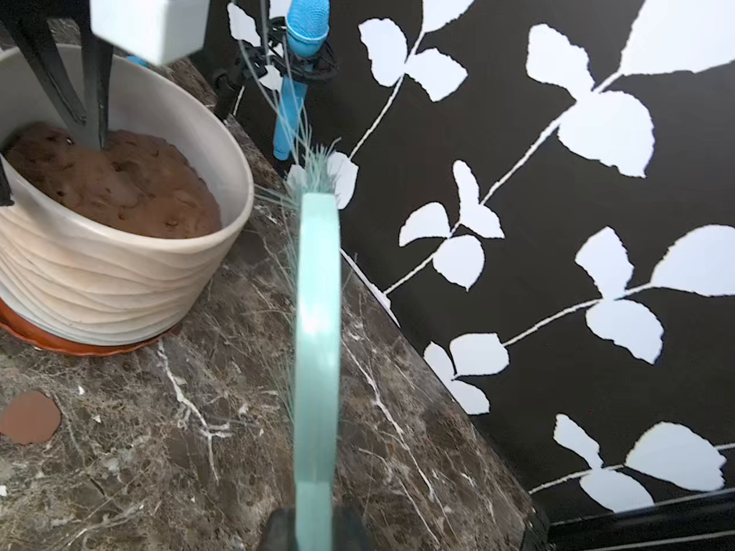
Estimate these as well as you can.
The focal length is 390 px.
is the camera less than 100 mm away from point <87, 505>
nope

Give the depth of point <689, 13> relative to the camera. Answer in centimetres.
It's 45.4 cm away.

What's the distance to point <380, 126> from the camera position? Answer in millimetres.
Approximately 630 mm.

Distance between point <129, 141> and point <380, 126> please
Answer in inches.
I get 14.9 in.

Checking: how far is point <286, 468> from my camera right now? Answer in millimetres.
I'd say 408 mm.

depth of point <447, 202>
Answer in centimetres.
Approximately 62.1 cm.

